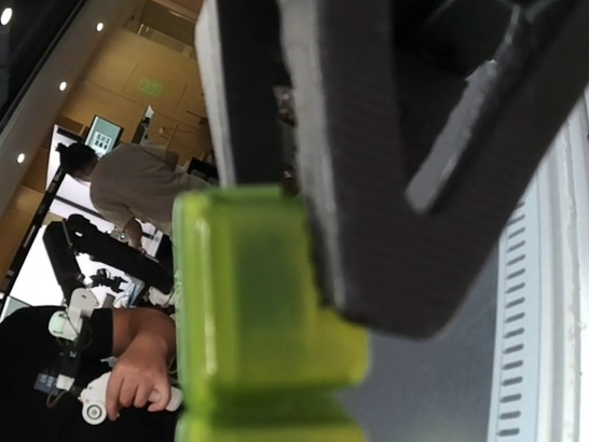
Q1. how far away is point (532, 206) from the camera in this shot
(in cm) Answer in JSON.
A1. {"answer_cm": 37.7}

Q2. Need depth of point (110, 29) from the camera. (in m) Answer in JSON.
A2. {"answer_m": 6.159}

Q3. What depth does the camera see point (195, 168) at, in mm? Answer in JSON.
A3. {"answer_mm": 3498}

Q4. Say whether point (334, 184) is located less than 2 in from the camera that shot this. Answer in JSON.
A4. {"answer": false}

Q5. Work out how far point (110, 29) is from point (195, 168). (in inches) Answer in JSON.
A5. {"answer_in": 143.6}

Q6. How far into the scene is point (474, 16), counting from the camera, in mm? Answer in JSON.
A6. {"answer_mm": 112}

